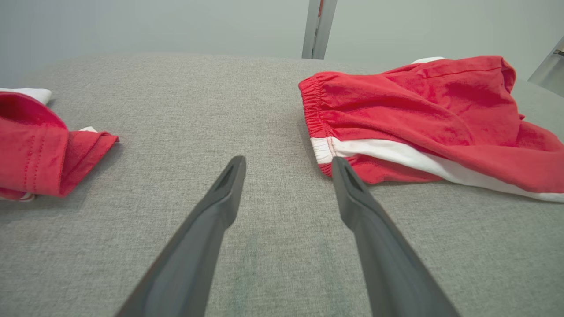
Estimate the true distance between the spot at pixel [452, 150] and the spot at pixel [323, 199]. 114 mm.
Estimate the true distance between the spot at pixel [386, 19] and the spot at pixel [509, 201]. 633 mm.
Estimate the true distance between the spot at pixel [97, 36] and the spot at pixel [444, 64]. 773 mm.
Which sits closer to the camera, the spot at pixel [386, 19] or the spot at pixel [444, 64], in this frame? The spot at pixel [444, 64].
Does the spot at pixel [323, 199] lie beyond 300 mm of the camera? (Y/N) N.
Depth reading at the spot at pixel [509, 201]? 185 mm.
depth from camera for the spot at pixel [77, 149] 143 mm.
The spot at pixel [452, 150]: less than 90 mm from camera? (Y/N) N.
